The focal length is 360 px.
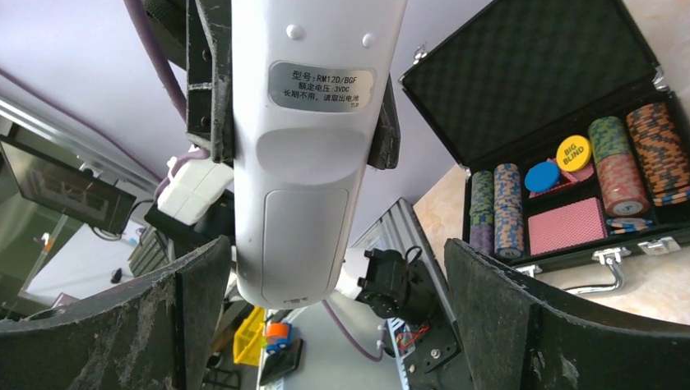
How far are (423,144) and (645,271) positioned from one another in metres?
0.474

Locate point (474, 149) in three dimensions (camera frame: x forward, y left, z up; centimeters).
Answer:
(62.1, -22.8, 7.9)

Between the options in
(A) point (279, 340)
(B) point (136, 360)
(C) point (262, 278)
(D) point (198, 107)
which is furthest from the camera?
(A) point (279, 340)

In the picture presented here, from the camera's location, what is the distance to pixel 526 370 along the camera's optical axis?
0.271 ft

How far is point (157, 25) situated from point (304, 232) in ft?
0.667

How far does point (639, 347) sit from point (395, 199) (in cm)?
80.5

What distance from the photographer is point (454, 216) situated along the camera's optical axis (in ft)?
2.190

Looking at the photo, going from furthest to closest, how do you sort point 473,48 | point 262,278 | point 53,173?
point 53,173, point 473,48, point 262,278

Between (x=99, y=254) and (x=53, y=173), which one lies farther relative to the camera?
(x=99, y=254)

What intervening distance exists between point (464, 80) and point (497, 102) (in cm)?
6.2

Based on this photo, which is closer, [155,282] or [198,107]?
[155,282]

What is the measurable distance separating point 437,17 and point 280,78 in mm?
664

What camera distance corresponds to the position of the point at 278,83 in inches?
3.66

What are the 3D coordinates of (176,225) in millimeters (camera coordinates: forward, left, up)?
(461, 219, -40)

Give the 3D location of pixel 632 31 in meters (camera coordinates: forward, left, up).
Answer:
(0.429, -0.350, 0.200)

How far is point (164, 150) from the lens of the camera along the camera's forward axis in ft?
2.424

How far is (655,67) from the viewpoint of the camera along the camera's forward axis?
43.2cm

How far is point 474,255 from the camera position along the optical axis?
0.393 ft

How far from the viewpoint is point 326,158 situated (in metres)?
0.108

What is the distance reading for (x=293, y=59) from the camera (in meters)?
0.090

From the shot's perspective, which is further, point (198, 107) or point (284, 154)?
point (198, 107)

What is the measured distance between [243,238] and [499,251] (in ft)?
1.474

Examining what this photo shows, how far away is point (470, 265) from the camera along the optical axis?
4.67 inches
